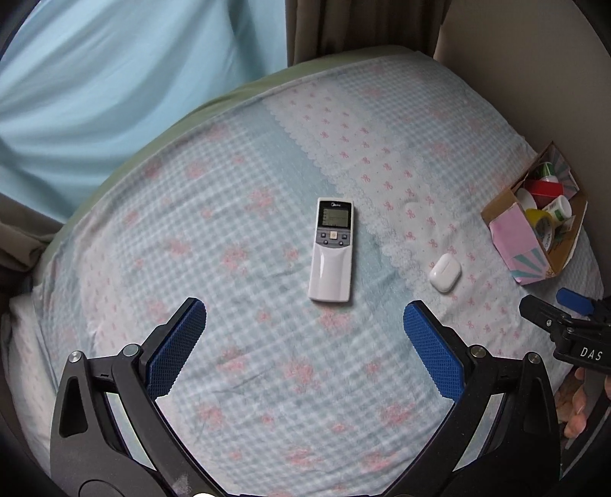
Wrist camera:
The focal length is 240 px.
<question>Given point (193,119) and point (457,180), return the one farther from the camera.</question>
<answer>Point (193,119)</answer>
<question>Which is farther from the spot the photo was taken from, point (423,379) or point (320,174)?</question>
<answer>Point (320,174)</answer>
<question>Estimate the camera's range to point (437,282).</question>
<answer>30.7 cm</answer>
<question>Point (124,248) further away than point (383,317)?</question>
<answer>Yes</answer>
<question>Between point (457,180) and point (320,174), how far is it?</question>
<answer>25.7 cm</answer>
